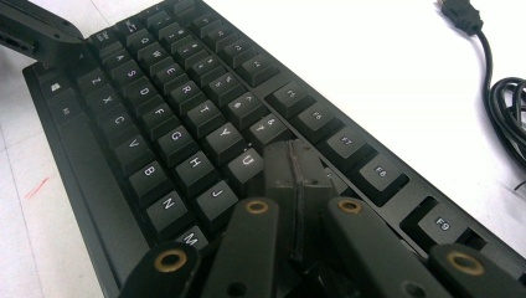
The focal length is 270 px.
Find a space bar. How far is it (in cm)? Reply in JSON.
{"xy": [120, 237], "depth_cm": 10.8}
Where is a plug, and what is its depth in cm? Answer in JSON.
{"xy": [470, 16], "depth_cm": 18.5}
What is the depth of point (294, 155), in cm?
9.4
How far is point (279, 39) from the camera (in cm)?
19.3
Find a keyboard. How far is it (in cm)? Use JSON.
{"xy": [165, 114], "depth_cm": 13.7}
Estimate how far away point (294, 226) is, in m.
0.079
